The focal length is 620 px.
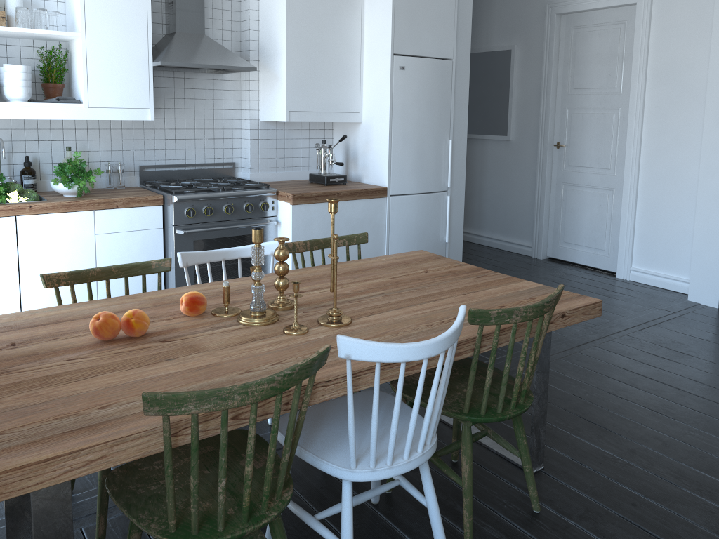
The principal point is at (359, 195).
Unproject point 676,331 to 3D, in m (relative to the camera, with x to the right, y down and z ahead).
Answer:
(2.10, 0.90, 4.10)

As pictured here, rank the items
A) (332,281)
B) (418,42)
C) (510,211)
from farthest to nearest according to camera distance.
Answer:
(510,211) > (418,42) > (332,281)

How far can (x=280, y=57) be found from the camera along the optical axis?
423 centimetres

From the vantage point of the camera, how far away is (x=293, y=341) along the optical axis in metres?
1.86

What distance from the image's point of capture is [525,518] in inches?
85.4

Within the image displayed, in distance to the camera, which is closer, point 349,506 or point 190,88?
point 349,506

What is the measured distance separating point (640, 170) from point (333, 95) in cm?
274

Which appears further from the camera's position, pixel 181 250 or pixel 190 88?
pixel 190 88

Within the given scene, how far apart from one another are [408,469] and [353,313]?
0.57 metres

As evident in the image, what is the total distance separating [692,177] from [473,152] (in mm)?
2353

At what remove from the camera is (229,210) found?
3867 mm

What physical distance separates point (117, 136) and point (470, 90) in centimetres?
392

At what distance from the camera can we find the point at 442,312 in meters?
2.15

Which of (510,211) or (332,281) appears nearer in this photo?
(332,281)

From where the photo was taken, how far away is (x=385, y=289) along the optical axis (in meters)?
2.43

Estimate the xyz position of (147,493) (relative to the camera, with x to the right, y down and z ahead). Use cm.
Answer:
(-53, 75, 155)

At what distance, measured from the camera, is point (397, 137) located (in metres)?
4.40

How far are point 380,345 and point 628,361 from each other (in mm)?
2594

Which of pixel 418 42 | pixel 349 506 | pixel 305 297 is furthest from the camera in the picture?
pixel 418 42

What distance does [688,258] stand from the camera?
16.3 ft

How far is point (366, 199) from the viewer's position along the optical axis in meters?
4.32

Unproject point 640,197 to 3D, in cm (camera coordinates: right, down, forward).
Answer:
(239, 1, 526)

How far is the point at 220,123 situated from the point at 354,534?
3109 mm
